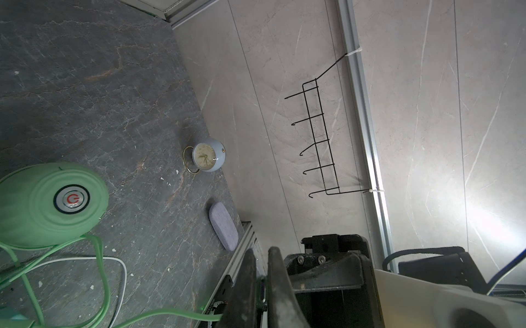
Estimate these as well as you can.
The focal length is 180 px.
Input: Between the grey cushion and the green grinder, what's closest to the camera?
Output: The green grinder.
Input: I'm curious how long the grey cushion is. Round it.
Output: Approximately 16 centimeters.
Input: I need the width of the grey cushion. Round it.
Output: Approximately 6 centimeters.
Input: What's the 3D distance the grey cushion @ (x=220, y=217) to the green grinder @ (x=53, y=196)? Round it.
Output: Approximately 39 centimeters.
